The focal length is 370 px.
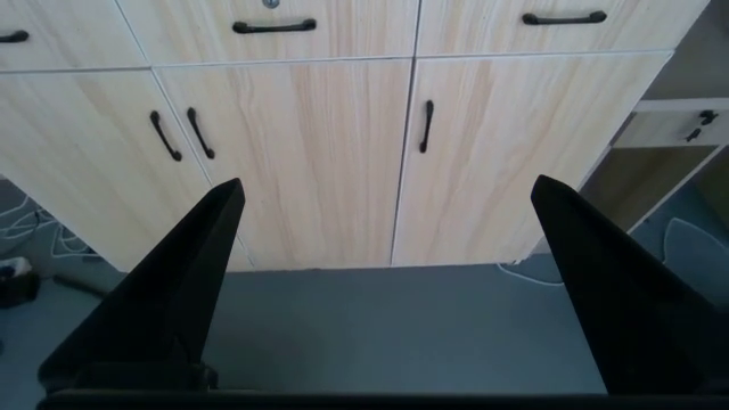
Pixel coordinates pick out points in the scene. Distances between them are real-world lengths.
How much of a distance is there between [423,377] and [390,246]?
388 mm

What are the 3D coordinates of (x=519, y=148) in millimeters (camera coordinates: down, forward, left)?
(-119, 802, -336)

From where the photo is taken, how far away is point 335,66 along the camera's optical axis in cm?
61.6

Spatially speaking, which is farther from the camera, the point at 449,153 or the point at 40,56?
the point at 449,153

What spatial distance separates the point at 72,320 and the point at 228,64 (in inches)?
41.93

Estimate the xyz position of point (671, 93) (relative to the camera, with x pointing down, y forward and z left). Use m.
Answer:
(-0.235, 0.791, -0.655)

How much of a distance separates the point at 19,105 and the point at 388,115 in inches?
25.71

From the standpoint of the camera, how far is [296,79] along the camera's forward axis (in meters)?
0.629

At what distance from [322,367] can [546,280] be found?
2.550ft

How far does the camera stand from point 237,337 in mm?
1136

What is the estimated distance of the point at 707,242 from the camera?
1.386 metres

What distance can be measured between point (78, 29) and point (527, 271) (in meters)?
1.303

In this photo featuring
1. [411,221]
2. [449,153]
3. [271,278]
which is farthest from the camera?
[271,278]

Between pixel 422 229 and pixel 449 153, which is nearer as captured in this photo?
pixel 449 153

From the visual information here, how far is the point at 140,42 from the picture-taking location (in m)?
0.563

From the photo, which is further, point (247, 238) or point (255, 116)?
point (247, 238)

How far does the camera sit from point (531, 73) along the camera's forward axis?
658 millimetres

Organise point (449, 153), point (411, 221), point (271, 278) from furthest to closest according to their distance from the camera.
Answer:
point (271, 278), point (411, 221), point (449, 153)

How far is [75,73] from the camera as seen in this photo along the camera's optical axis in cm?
60.1

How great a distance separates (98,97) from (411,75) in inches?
21.35

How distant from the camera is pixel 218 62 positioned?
0.595 m

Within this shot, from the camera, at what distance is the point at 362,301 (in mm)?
1193

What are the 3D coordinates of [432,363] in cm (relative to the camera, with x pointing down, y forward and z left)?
(47.1, 109.6, -20.2)
